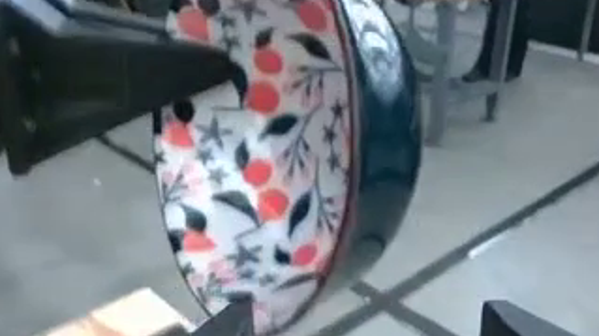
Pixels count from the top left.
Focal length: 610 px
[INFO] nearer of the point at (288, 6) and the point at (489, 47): The point at (288, 6).
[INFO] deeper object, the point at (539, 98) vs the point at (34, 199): The point at (539, 98).
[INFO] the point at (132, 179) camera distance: 3.32 meters.
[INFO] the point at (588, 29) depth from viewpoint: 4.98 meters.
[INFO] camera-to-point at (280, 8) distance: 0.21 meters.
